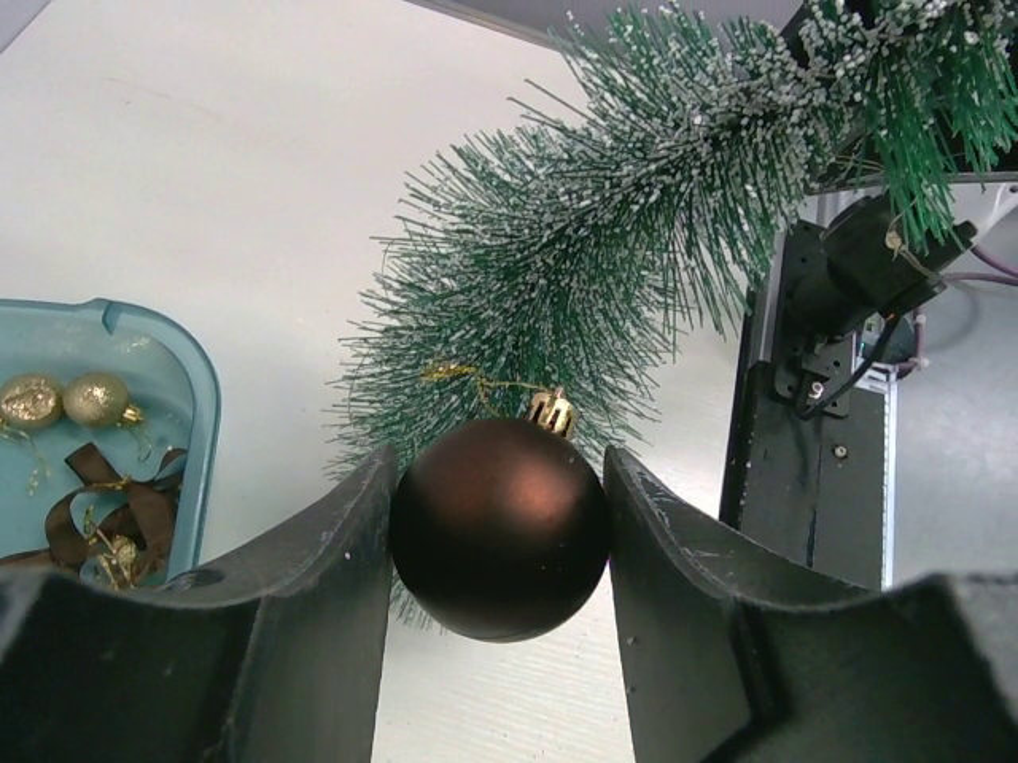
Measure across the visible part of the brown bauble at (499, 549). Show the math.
Physical size ≈ 4.6 cm
Edge pixels: (499, 418), (499, 641)
Size in pixels = 641 − 418 = 223 px
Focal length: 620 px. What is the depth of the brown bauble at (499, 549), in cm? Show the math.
Distance from the camera = focal length × physical size / size in pixels = 620 × 4.6 / 223 = 12.8 cm
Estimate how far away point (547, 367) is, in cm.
19.5
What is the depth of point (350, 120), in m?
0.577
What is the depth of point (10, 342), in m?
0.396
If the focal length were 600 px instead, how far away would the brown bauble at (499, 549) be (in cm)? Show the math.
Distance from the camera = focal length × physical size / size in pixels = 600 × 4.6 / 223 = 12.4 cm
